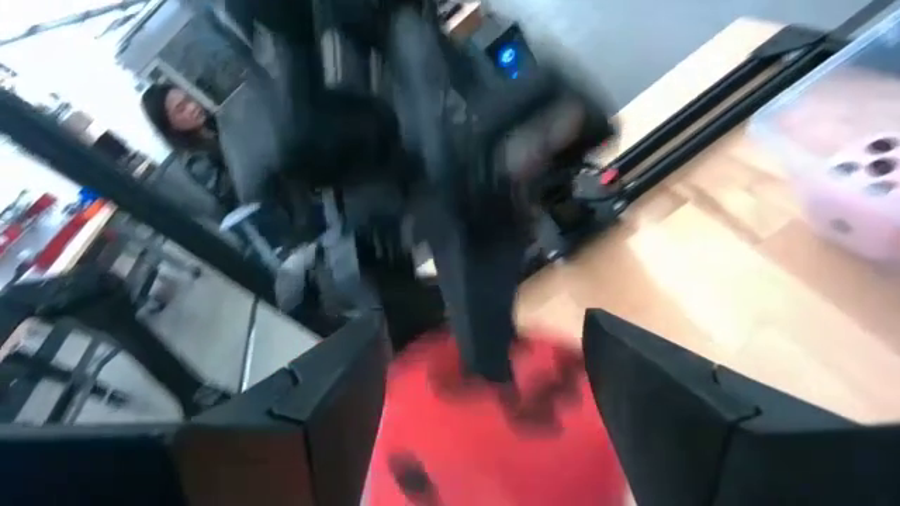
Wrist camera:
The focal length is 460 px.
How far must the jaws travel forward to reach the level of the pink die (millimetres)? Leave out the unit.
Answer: 267
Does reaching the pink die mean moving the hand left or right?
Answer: right
